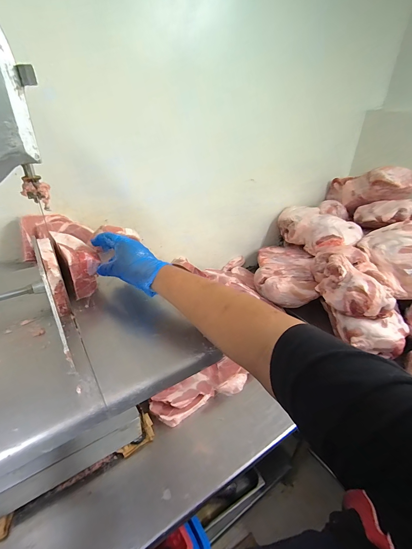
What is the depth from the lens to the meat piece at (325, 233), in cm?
114.3
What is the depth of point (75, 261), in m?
0.498
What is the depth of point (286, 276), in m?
1.042
